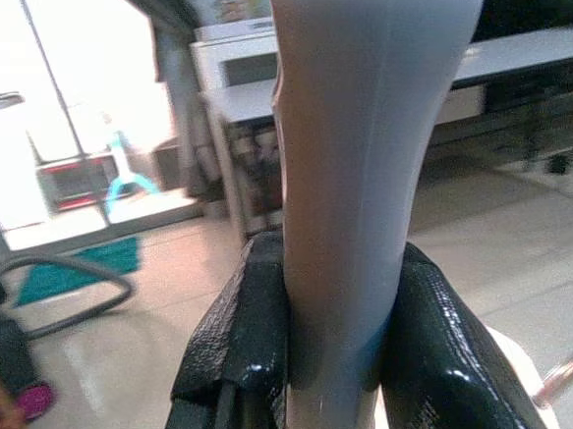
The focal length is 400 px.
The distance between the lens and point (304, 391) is 0.08 metres.
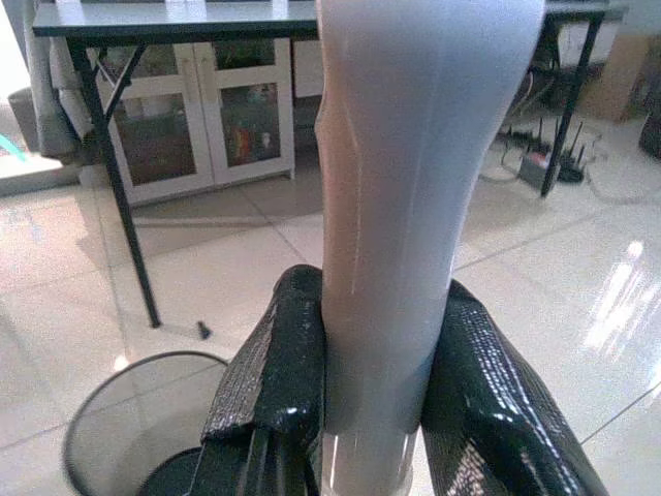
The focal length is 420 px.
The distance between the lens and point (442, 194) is 0.06 metres.
